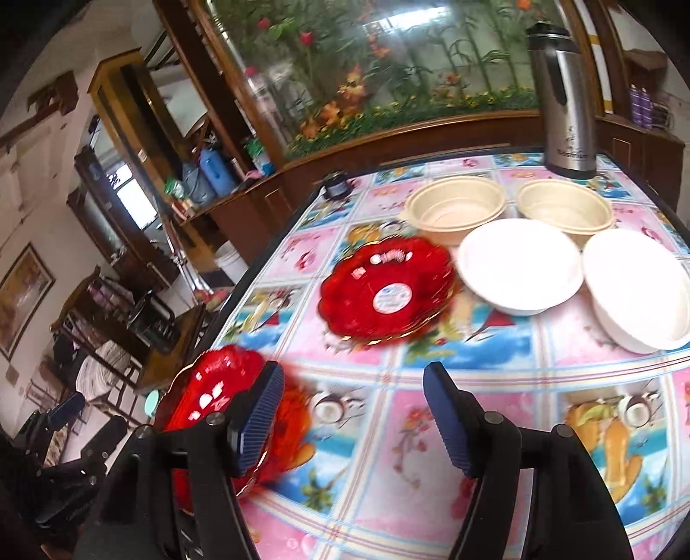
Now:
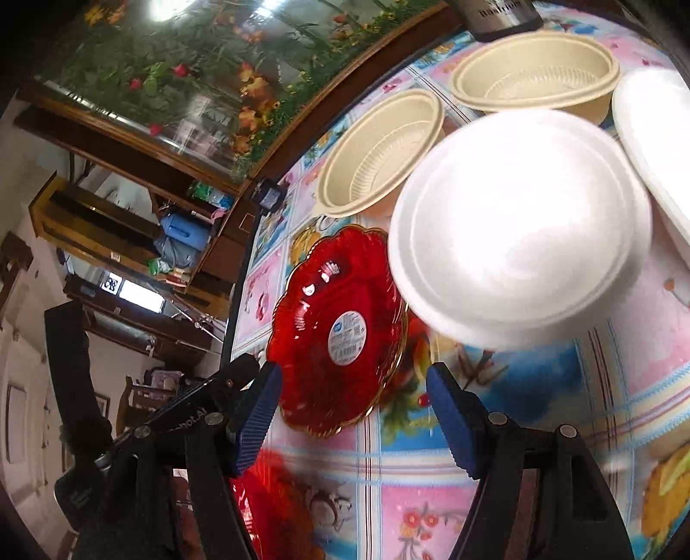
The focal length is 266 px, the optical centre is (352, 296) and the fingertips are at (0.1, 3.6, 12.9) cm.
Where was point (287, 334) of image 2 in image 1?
[344, 281]
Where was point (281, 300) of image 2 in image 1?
[344, 259]
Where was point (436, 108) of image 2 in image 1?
[503, 201]
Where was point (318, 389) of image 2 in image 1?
[360, 319]
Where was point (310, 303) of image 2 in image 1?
[370, 268]
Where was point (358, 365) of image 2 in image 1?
[397, 315]
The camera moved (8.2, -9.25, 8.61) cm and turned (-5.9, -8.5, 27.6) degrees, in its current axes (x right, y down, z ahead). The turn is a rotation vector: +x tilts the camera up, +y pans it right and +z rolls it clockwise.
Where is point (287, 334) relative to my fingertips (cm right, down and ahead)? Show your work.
In image 1: (344, 281)
Lens distortion: small
Without the rotation = (344, 281) rotated by (5.9, 8.5, -27.6) degrees = (370, 250)
Disparity in y = 250 - 334 = -84 px
Pixels from centre = 250 - 296 = -46 px
Depth = (focal length · move down - pixels from centre · move ahead) / disparity = (266 · (-9.25) - (-46) · 8.61) / (-84) = (-2460.5 - (-396.06)) / (-84) = -2064.44 / (-84) = 24.6 cm
Right of the camera ≈ -6.1 cm
Down from the camera ≈ 3.6 cm
From the fingertips = (right, down, depth) - fingertips = (-6.1, 3.6, 24.6) - (0.1, 3.6, 12.9) = (-6.2, 0.0, 11.7) cm
Would closing now pinch that exact spot? no
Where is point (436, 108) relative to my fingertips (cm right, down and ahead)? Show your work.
In image 1: (503, 201)
Lens distortion: too large to triangulate
Estimated depth ≈ 15.3 cm
Right of the camera ≈ 6.2 cm
Down from the camera ≈ -13.9 cm
From the fingertips = (right, down, depth) - fingertips = (6.2, -13.9, 15.3) - (0.1, 3.6, 12.9) = (6.1, -17.5, 2.4) cm
Would closing now pinch that exact spot? no
